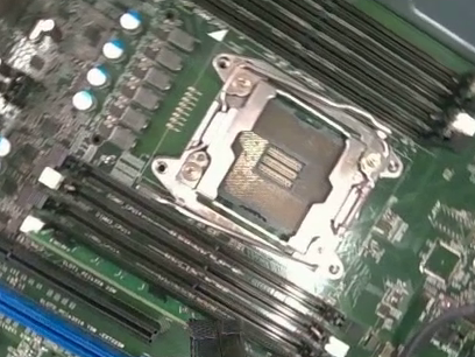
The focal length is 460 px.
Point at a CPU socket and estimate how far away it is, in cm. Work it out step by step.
Location: (282, 163)
Endpoints: (242, 238), (314, 91)
Apparent size = sqrt((314 - 242)^2 + (238 - 91)^2) = 164 px
Actual size: about 7.6 cm
Depth = focal length * actual size / apparent size = 460 * 7.6 / 164 = 21.3 cm
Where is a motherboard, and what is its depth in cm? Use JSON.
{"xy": [196, 130], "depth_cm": 21.2}
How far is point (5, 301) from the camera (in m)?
0.20
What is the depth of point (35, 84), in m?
0.21
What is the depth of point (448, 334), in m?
0.22
